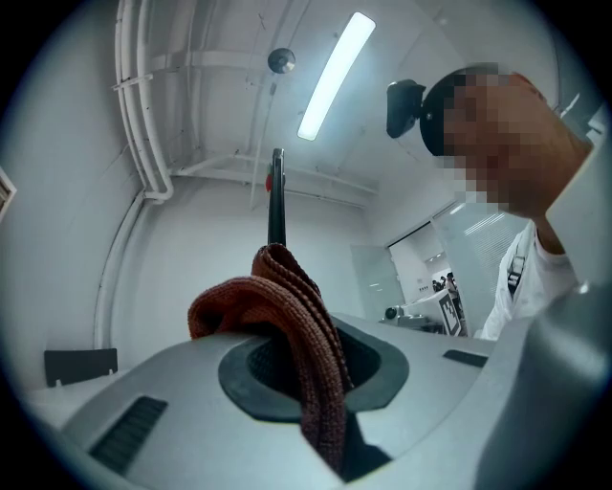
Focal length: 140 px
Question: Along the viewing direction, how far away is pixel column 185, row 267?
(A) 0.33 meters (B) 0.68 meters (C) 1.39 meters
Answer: C

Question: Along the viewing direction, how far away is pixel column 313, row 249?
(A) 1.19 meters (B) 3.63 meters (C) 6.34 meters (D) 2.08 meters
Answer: D

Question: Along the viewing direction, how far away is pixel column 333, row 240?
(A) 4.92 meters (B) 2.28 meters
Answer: B

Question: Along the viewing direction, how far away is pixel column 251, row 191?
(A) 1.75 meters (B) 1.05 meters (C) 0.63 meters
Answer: A

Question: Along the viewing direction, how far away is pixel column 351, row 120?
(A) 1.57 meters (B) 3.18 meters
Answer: A

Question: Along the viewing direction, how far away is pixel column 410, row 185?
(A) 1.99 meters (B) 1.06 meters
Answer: A

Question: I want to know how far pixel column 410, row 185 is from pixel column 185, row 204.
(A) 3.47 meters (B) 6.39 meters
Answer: A

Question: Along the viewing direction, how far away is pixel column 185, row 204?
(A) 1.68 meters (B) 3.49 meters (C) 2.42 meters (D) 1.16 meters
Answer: A

